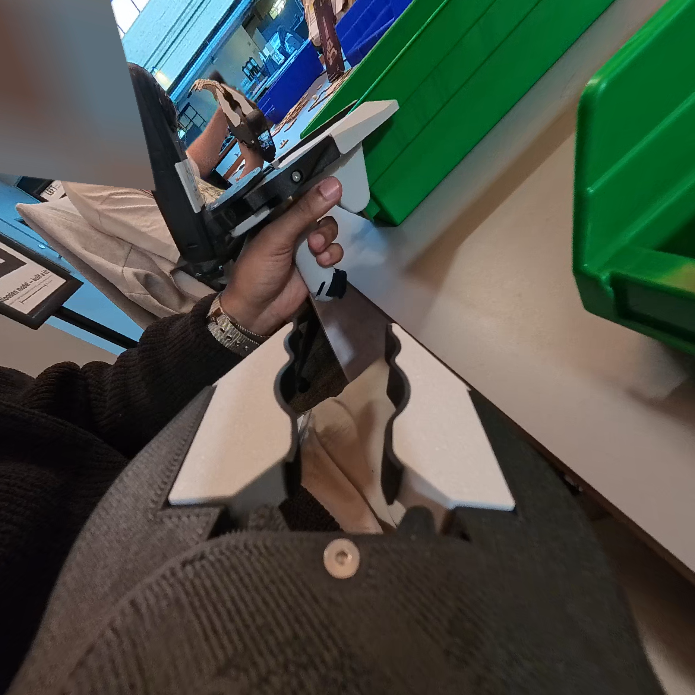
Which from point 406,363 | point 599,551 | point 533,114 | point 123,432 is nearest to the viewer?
point 599,551

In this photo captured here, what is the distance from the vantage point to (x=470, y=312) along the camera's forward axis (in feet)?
0.627

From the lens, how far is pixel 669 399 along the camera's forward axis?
0.376 feet

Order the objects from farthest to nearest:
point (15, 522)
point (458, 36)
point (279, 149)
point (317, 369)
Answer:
point (317, 369)
point (279, 149)
point (458, 36)
point (15, 522)

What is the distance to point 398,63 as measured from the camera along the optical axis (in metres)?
0.217

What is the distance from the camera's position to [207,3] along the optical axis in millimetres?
4138

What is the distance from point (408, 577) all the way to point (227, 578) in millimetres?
29

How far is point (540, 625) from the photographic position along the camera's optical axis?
0.043 meters

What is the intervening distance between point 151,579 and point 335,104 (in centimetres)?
37.1

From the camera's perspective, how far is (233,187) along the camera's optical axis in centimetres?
23.4

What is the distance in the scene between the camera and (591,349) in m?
0.140

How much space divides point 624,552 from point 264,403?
139 millimetres

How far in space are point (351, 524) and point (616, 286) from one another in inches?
9.82

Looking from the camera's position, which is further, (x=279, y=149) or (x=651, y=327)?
(x=279, y=149)

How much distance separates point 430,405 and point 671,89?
107 millimetres

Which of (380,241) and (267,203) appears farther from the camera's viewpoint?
(380,241)

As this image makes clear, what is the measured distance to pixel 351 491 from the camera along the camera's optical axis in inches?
10.93

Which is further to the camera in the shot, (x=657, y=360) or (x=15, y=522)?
(x=15, y=522)

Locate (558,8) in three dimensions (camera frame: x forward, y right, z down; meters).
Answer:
(0.240, 0.165, -0.265)

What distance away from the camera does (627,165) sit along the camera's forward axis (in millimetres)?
89

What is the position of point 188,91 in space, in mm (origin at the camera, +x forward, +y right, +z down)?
(4288, -2264, -3640)

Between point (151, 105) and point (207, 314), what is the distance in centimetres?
14.7

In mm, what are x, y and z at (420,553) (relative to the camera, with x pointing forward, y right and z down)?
(50, 12, 35)
